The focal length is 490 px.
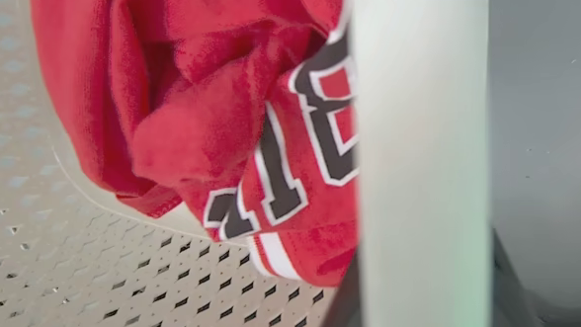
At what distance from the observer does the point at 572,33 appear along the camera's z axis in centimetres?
35.1

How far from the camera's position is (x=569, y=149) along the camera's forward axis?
1.226 ft

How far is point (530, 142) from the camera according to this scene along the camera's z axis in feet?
1.255

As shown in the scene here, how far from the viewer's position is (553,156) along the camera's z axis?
38.0 centimetres

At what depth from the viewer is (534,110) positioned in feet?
1.229
